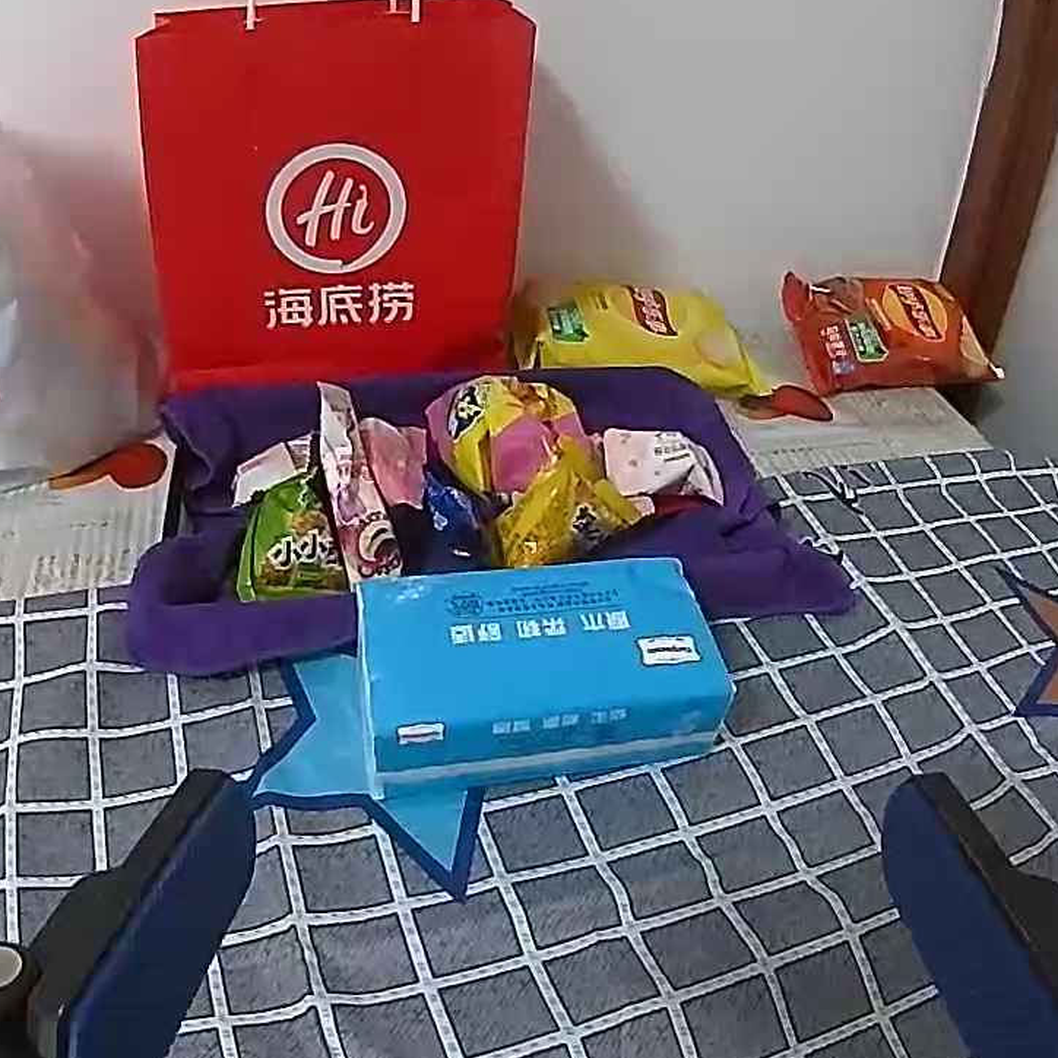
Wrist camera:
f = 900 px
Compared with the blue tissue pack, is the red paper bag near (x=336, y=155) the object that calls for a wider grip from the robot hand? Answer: yes
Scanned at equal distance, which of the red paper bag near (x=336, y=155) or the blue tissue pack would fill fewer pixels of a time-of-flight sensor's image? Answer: the blue tissue pack
